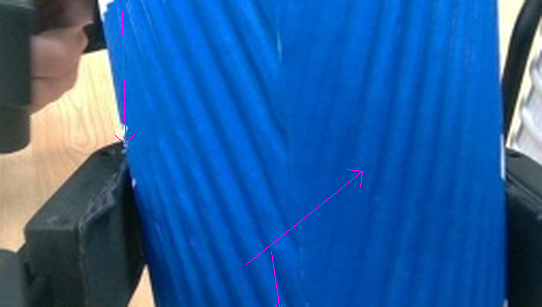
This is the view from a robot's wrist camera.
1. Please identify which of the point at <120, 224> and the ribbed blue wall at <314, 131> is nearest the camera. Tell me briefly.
It's the ribbed blue wall at <314, 131>.
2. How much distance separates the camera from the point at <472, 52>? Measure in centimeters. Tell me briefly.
The camera is 6.0 cm from the point at <472, 52>.
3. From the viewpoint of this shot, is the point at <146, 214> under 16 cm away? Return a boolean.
True
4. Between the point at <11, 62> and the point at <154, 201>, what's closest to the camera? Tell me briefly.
The point at <154, 201> is closer.
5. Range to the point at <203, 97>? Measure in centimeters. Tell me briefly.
Its depth is about 5.7 cm.
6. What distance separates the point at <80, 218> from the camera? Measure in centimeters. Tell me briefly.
The camera is 6.4 cm from the point at <80, 218>.
